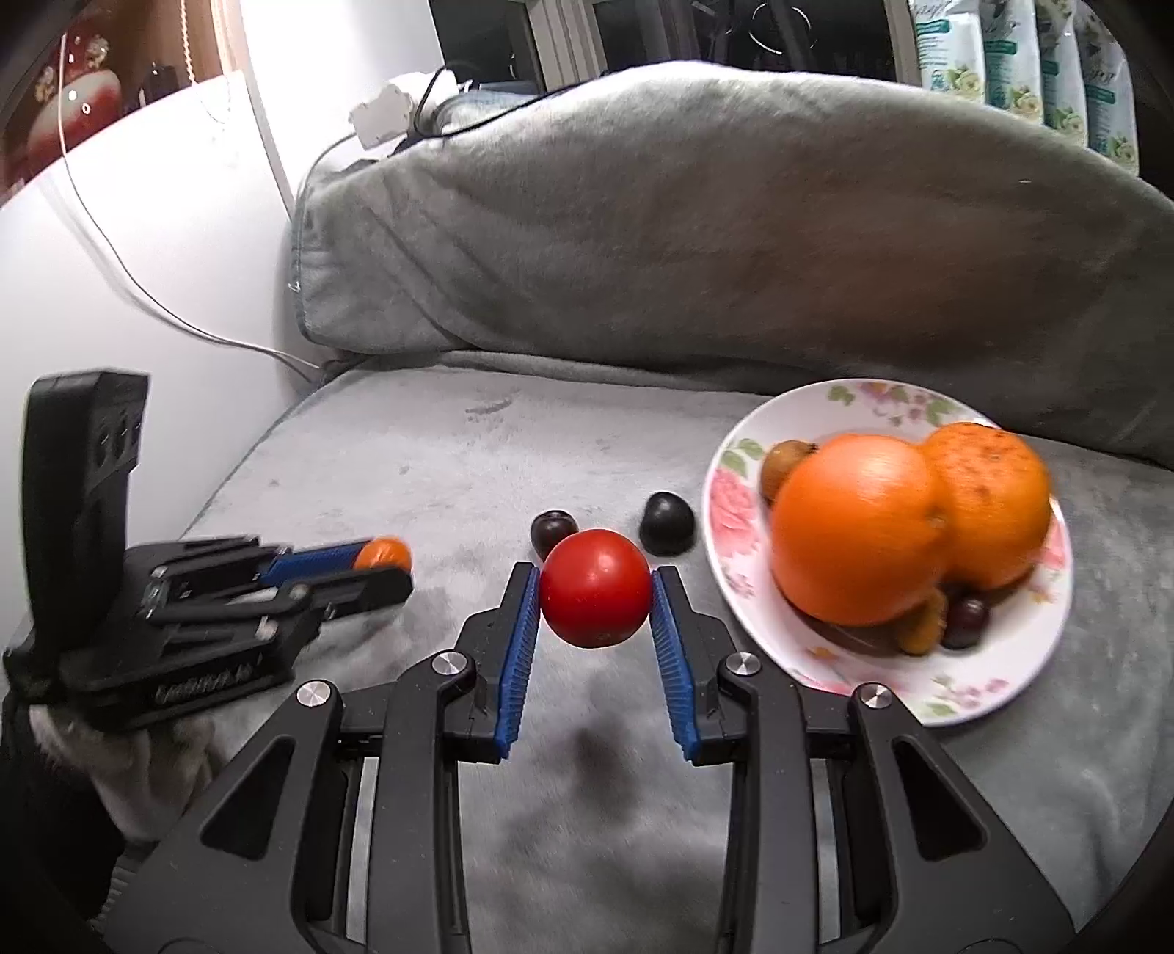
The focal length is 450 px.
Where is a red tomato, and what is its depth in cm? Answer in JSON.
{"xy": [596, 581], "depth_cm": 10.9}
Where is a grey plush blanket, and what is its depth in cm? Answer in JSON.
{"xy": [593, 839], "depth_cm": 11.3}
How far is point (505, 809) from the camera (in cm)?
12.6
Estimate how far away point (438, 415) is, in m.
0.323
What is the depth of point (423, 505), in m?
0.256
